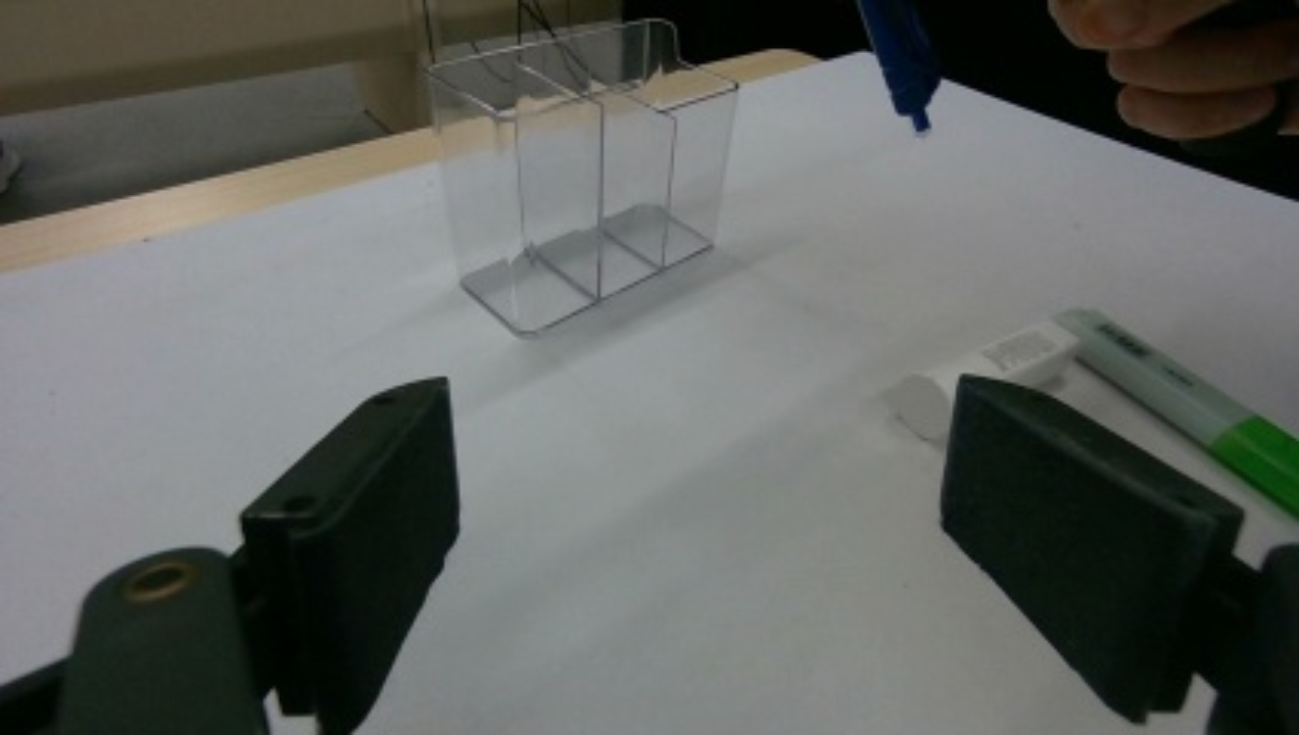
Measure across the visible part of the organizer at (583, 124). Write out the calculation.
Physical size ≈ 13.1 cm
Edge pixels: (449, 203), (726, 152)
Size in pixels = √((726 - 449)² + (203 - 152)²) = 282 px
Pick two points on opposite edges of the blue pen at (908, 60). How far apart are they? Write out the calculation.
Physical size ≈ 1.4 cm
Edge pixels: (884, 70), (930, 52)
Size in pixels = √((930 - 884)² + (70 - 52)²) = 49 px
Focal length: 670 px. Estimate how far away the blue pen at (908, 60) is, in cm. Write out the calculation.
Distance from the camera = focal length · physical size / size in pixels = 670 · 1.4 / 49 = 19.1 cm
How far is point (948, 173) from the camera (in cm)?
44.8
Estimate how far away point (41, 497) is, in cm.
22.0
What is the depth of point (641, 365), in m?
0.29
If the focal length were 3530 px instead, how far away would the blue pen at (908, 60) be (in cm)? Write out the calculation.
Distance from the camera = focal length · physical size / size in pixels = 3530 · 1.4 / 49 = 100.9 cm
